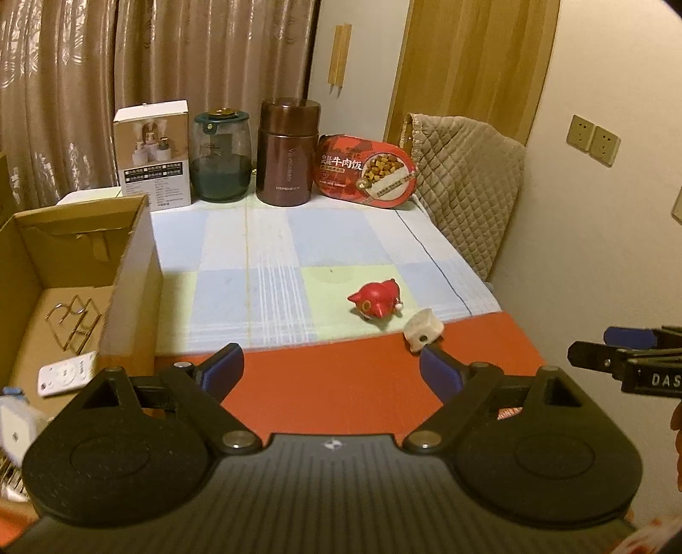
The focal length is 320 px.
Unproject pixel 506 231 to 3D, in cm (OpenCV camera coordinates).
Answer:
(58.5, -13.1, 96.0)

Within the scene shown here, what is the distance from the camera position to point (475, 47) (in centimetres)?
58.7

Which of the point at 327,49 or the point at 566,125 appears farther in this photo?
the point at 327,49

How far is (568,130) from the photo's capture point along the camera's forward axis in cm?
66.2

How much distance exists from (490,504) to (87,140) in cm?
172.4

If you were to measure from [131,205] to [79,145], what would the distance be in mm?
1359

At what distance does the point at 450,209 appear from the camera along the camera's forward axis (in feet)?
2.596

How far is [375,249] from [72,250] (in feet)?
1.505

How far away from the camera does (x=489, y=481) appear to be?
4.4 cm

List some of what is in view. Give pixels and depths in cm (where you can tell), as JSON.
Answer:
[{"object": "white remote", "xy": [64, 375]}, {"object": "open cardboard box", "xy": [72, 277], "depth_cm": 33.2}, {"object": "red food tin", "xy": [366, 170], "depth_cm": 60.9}, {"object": "brown flask", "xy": [287, 154], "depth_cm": 53.5}, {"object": "white plug adapter", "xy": [423, 330], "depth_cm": 34.5}, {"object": "green glass jar", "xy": [221, 157]}]

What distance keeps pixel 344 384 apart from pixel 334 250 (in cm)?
23.7

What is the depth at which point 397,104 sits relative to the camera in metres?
0.647

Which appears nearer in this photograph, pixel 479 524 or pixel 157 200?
pixel 479 524

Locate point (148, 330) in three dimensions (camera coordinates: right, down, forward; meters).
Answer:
(-0.194, 0.063, 0.290)

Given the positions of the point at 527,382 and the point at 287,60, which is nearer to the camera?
the point at 527,382

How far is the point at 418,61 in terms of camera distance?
1.932 feet

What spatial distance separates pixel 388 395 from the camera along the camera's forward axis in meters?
0.313

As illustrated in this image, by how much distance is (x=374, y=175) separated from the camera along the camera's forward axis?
61.1 cm
